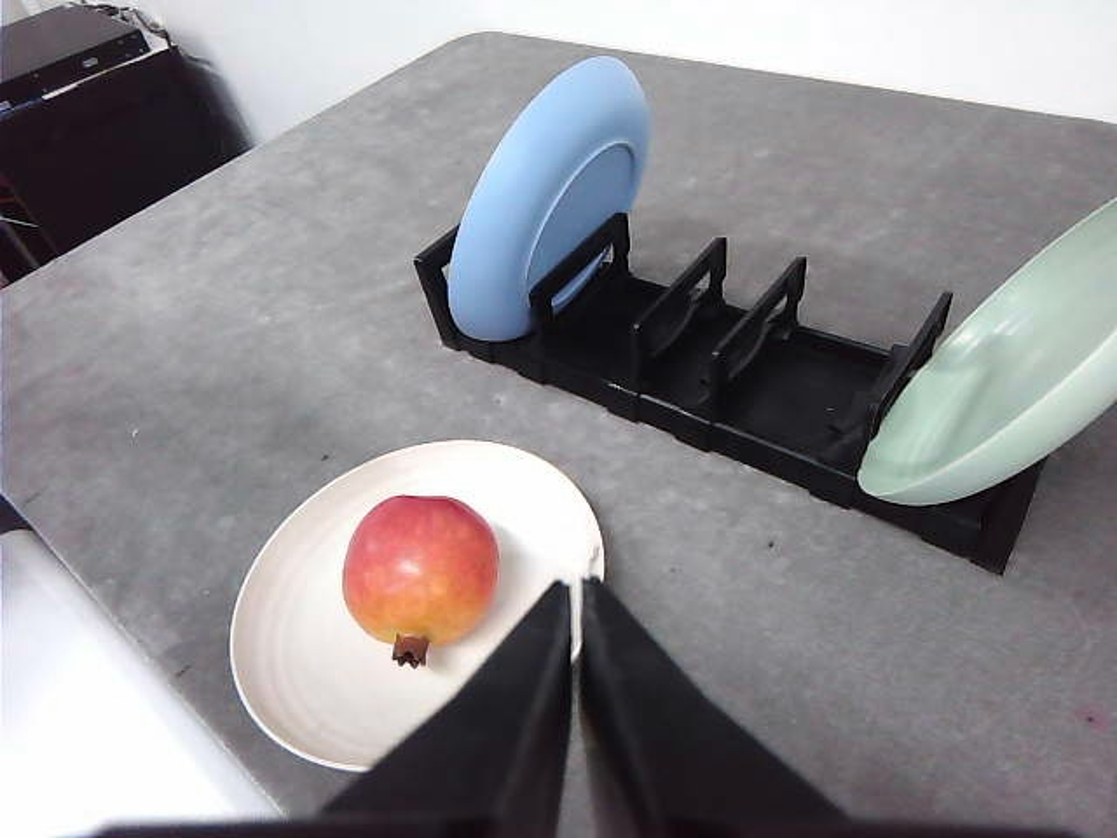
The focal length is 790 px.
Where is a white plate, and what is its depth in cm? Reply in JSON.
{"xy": [323, 688], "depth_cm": 40.5}
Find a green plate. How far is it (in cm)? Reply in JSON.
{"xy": [1021, 376], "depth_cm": 42.3}
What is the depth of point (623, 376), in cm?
52.3
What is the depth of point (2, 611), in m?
0.491
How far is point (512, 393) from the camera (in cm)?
55.4
